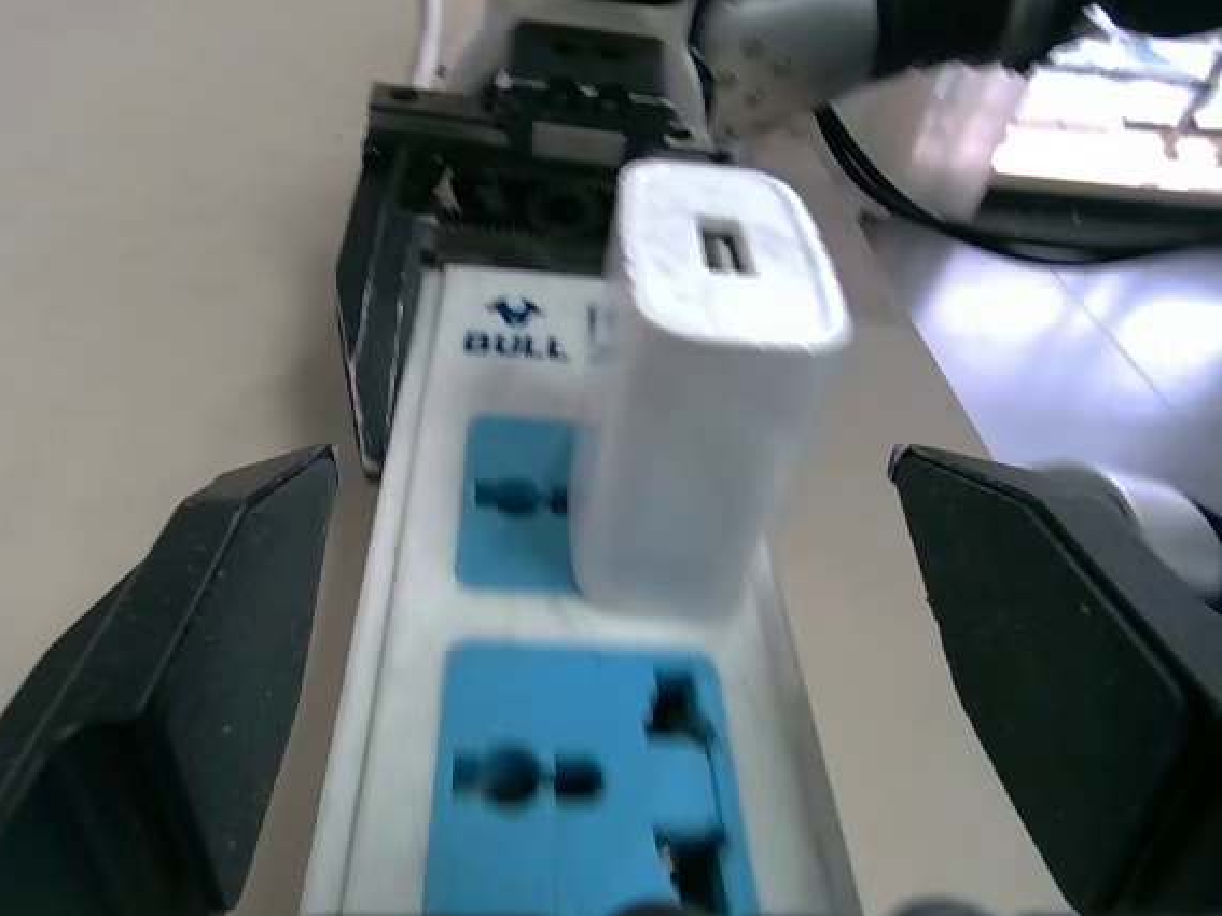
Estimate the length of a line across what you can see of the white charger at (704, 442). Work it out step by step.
True span: about 6.0 cm
Opposite edges: (675, 621), (749, 170)
Span in the image = sqrt((749 - 675)^2 + (621 - 170)^2) = 457 px
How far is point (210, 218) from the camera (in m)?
0.236
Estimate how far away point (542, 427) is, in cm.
13.6
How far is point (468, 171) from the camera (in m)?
0.182
